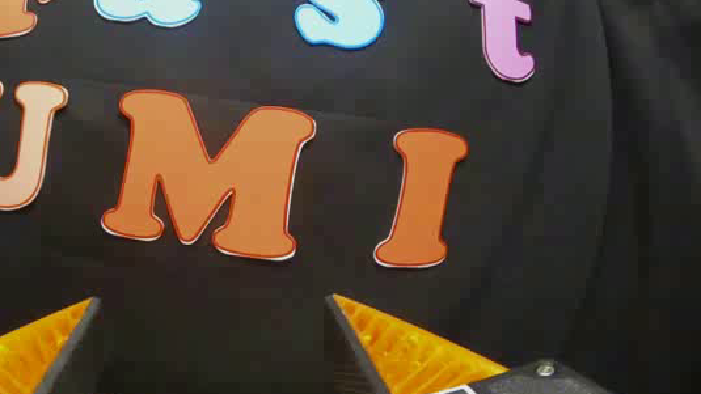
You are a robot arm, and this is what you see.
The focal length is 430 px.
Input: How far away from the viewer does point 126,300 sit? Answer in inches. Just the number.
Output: 27.4
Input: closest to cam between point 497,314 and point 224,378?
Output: point 224,378
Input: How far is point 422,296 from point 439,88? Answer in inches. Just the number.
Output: 17.6
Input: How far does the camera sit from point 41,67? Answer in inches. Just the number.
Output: 24.3
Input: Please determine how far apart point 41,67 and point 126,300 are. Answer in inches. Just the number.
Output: 21.4
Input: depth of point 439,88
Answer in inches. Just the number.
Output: 30.7
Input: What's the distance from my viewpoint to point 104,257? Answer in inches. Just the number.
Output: 26.8
